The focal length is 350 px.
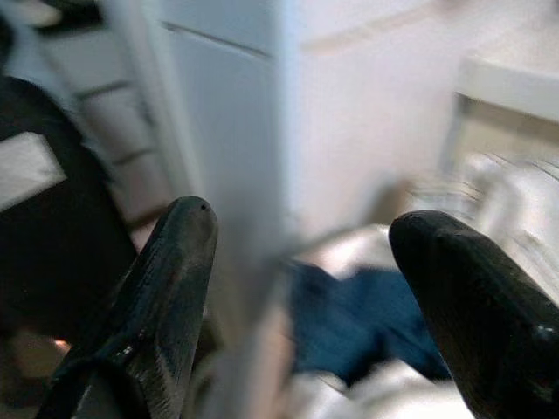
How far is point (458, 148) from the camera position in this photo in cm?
34.6

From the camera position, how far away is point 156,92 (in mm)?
276

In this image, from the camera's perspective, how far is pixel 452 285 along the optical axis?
0.241 feet

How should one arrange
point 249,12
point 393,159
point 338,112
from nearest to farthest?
point 249,12 < point 338,112 < point 393,159

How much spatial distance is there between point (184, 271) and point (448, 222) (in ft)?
0.21

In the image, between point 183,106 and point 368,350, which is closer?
point 368,350

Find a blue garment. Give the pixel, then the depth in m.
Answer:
(367, 327), 0.198 m

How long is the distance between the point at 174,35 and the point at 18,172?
0.582 feet

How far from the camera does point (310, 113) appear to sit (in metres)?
0.20

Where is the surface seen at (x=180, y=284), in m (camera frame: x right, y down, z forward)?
(-0.019, 0.015, 0.067)

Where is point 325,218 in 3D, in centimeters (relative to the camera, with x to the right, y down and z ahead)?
(3.4, 1.0, 26.5)

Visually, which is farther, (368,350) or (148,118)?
(148,118)

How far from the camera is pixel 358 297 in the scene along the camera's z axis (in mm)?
205

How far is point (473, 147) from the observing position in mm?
334

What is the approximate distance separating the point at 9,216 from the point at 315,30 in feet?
0.96

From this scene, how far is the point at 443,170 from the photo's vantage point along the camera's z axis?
1.181 feet

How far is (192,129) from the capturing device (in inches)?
10.61

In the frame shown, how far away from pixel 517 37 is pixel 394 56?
0.18 metres
